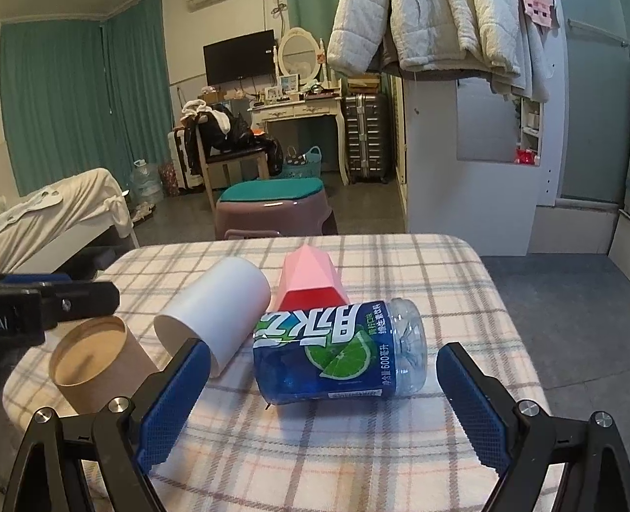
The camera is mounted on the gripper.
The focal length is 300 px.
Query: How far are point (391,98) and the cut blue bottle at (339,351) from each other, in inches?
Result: Looks like 93.8 inches.
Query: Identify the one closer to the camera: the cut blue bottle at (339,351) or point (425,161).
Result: It looks like the cut blue bottle at (339,351) is nearer.
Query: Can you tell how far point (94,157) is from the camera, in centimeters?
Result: Estimated at 274.4 centimeters.
